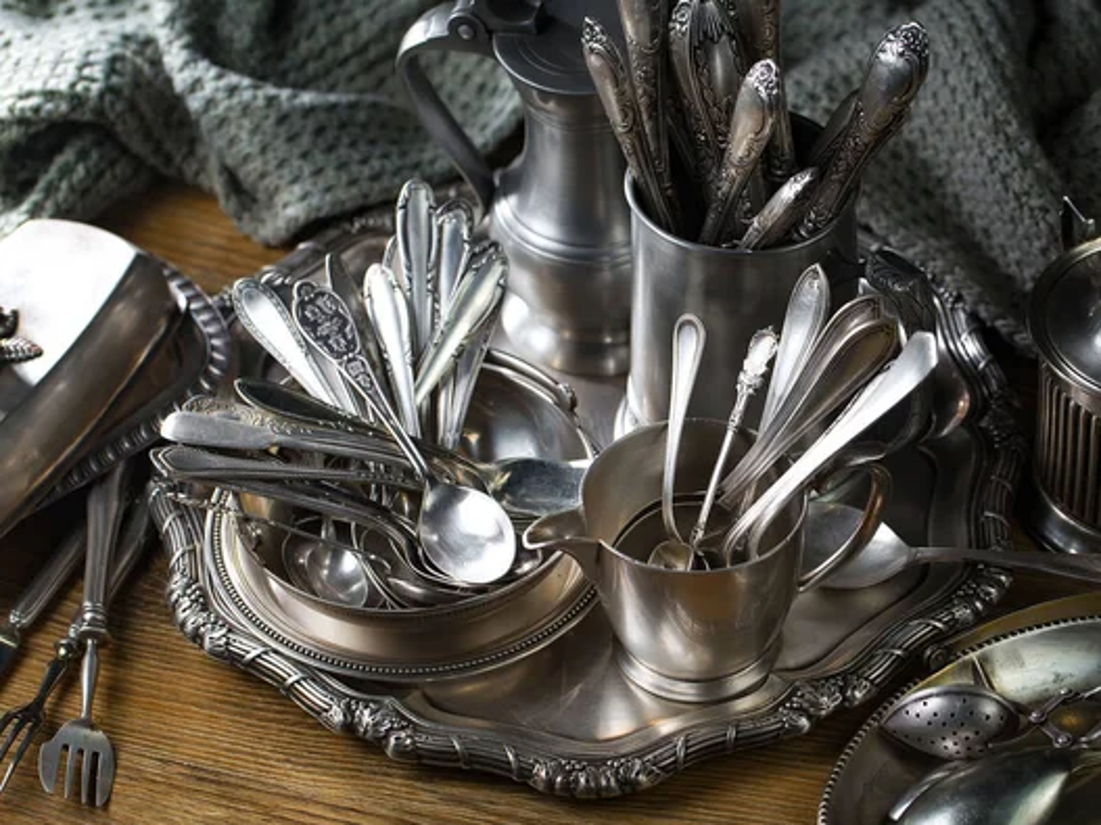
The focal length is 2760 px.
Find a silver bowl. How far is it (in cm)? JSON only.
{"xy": [437, 627], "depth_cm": 122.7}
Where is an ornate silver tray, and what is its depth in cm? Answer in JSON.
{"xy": [579, 669], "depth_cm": 123.9}
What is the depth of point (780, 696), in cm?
121.5
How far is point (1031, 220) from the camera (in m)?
1.405
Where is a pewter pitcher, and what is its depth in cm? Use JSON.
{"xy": [686, 602], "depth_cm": 116.4}
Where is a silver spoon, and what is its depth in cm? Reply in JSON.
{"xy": [370, 448], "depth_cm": 125.7}
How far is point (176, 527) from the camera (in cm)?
129.1
